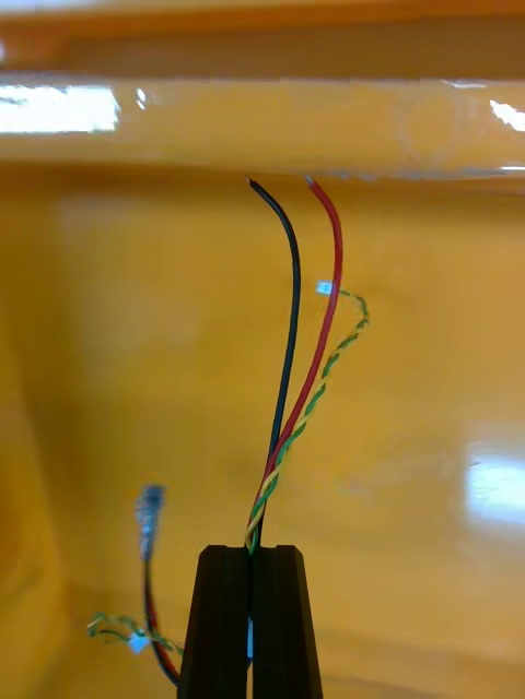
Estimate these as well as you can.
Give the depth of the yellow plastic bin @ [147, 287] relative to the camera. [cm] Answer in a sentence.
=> In camera coordinates, the yellow plastic bin @ [147, 287] has a depth of 17.0 cm.
